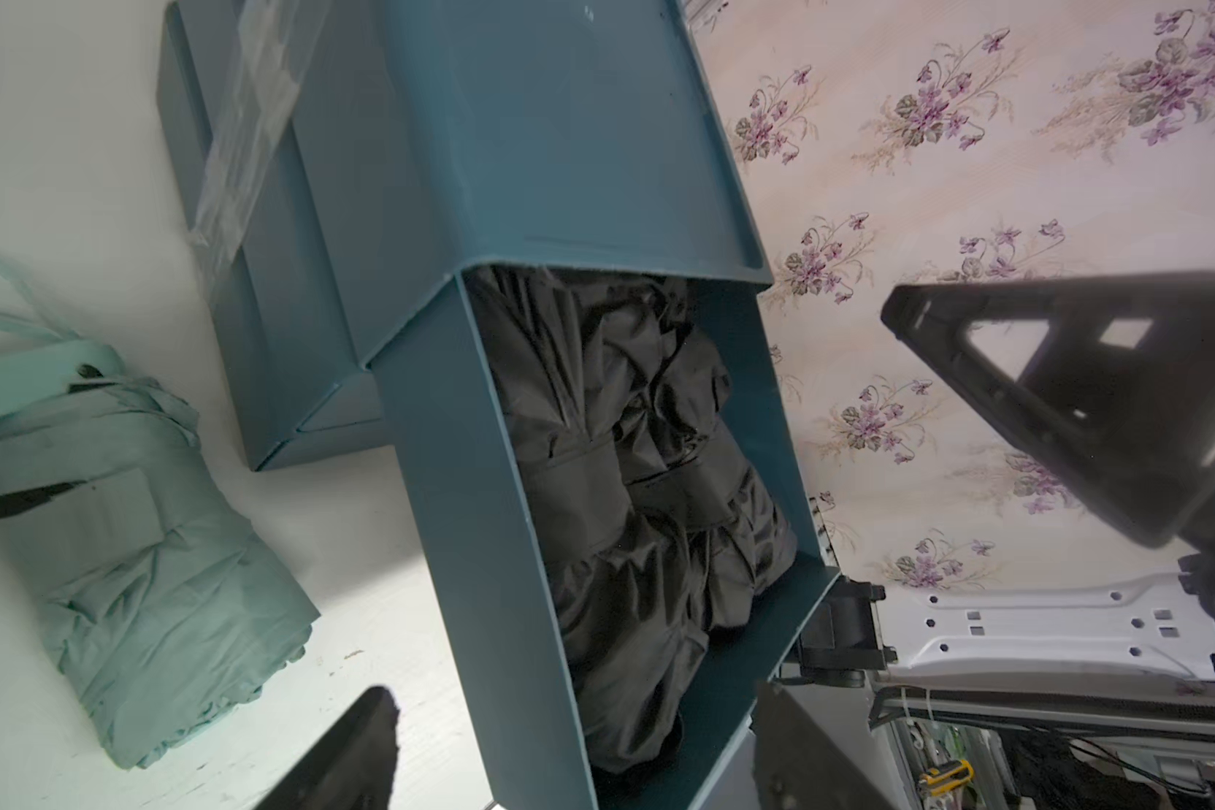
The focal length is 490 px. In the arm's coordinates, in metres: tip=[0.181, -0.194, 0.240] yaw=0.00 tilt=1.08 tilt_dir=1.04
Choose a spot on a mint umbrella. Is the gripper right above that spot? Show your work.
Mint umbrella: at (135, 545)
Where the gripper would land: (268, 676)
Offset right in the image: about -0.068 m
Offset up in the image: about 0.046 m
Image right, in the arm's axes = (cos(yaw), sin(yaw)) = (cos(0.00), sin(0.00)) = (1.000, 0.000)
Image up, in the arm's axes = (-sin(yaw), cos(yaw)) = (0.000, 1.000)
Move = offset right * image right + offset up * image up = -0.068 * (1.000, 0.000) + 0.046 * (0.000, 1.000) = (-0.068, 0.046) m
Target = tip + move = (0.181, -0.194) + (-0.068, 0.046) = (0.113, -0.148) m
Distance to move = sqrt((-0.068)^2 + 0.046^2) = 0.082 m
Lined up (within 0.02 m)? 0.082 >= 0.02, so no
